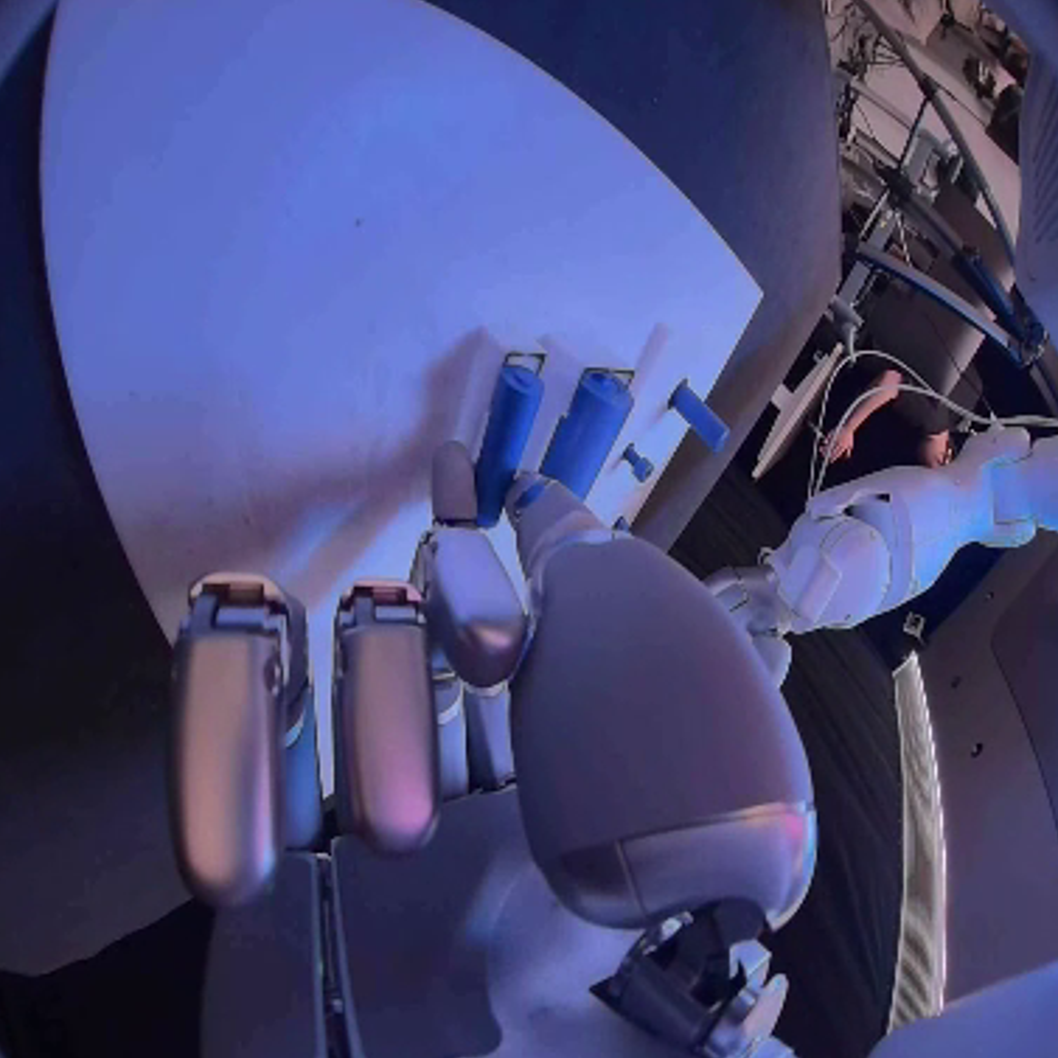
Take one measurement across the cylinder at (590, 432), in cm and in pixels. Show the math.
Physical size ≈ 2.0 cm
Endpoints: (561, 418), (609, 442)
Size in pixels = √((609 − 561)² + (442 − 418)²) = 54 px
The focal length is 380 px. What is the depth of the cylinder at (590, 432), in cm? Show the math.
Distance from the camera = focal length × physical size / size in pixels = 380 × 2.0 / 54 = 14.1 cm
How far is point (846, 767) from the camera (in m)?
1.285
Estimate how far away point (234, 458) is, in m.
0.079
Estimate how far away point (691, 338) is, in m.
0.207
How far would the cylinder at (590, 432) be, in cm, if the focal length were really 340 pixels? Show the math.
Distance from the camera = focal length × physical size / size in pixels = 340 × 2.0 / 54 = 12.6 cm
